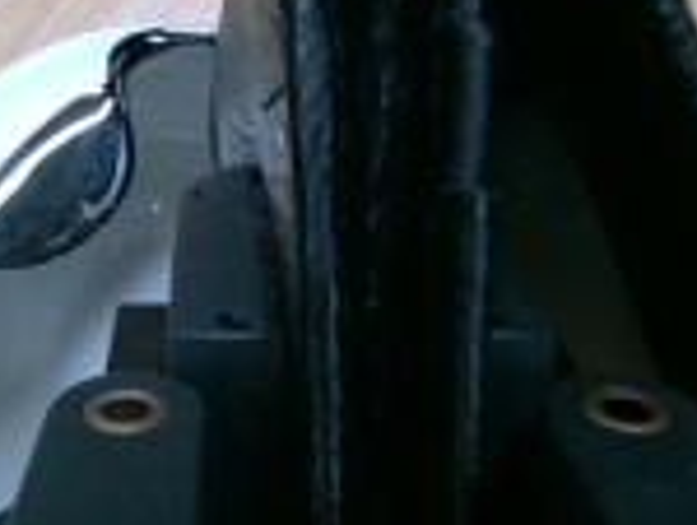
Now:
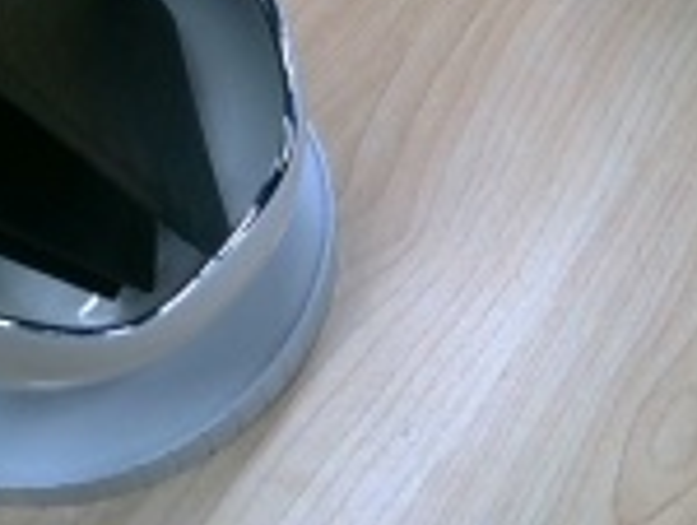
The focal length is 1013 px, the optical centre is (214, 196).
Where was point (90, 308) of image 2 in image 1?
hidden
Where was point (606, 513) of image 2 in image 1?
out of view
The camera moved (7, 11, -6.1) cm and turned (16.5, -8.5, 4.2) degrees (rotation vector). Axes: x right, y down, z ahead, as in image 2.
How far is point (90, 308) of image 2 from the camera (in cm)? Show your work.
In image 1: hidden, so can't triangulate
Depth by eye ≈ 29.3 cm
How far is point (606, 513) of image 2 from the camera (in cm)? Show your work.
In image 1: out of view, so can't triangulate
Depth by eye ≈ 25.8 cm
